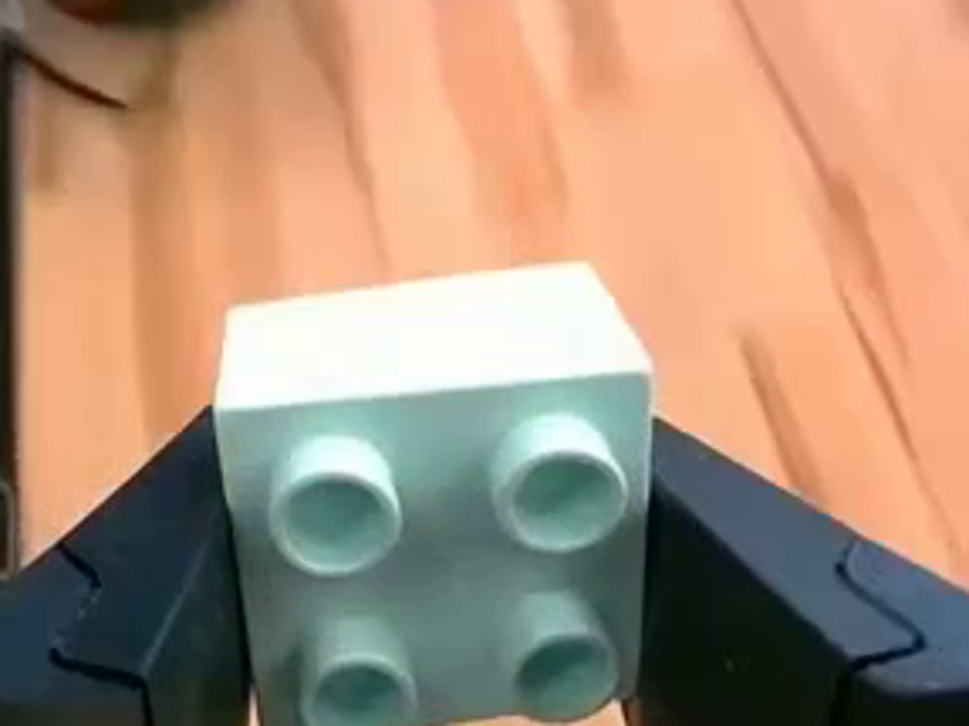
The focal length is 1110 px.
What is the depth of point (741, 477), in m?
0.09
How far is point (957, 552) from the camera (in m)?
0.38
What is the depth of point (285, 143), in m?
0.55
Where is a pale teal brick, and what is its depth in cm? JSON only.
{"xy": [437, 498], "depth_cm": 8.3}
